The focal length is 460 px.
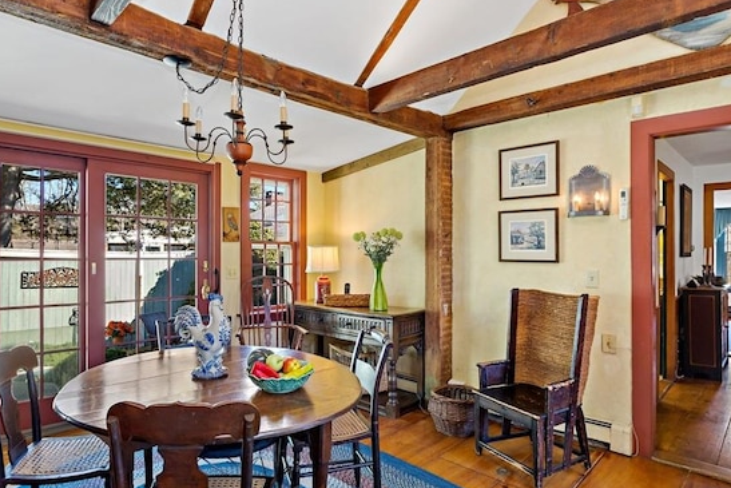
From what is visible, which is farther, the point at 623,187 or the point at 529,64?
the point at 623,187

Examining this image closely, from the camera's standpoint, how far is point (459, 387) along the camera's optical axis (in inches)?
147

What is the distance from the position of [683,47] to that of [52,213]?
4367mm

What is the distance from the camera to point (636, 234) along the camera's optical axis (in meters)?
3.05

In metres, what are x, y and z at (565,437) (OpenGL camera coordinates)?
(1.21, -1.17, -2.79)

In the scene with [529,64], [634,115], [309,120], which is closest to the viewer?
[529,64]

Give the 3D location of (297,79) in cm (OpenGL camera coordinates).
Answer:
(-42, 100, -280)

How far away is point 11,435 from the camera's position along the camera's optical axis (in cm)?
191

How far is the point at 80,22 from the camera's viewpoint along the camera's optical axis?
1926 mm

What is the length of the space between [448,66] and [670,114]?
1458 mm

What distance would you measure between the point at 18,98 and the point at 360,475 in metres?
3.09

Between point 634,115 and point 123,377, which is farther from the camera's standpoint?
point 634,115

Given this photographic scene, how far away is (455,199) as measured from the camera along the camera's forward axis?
398 cm

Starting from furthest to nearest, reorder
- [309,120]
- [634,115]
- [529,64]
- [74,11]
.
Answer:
[309,120] → [634,115] → [529,64] → [74,11]

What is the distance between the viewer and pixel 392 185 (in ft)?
14.6

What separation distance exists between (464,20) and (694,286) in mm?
4012

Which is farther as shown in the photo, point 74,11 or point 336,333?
point 336,333

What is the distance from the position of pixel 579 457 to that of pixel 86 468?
8.98 feet

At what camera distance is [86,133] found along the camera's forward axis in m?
3.47

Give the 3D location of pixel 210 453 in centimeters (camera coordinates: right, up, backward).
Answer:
(-67, -90, -195)

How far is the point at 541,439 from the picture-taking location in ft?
8.52

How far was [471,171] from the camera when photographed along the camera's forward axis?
3.90 metres

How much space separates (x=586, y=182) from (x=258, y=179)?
9.78 ft
